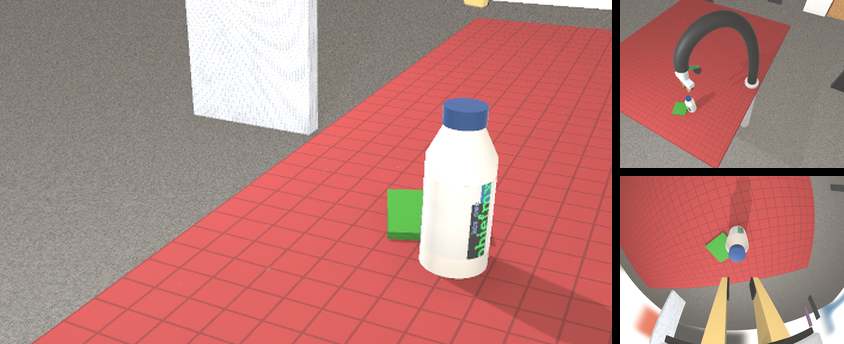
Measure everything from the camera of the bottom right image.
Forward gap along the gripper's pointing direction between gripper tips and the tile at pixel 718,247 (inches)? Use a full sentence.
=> Counting only the direction the gripper points, the tile at pixel 718,247 is ahead of the jaw tips by 7.4 in.
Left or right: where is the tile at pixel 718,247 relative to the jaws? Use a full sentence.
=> To grasp the tile at pixel 718,247, the jaws have to slide left.
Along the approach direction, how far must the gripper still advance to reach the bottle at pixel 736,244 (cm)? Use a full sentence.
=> Along the gripper's pointing direction, the bottle at pixel 736,244 lies ahead of the fingertips by 8.6 cm.
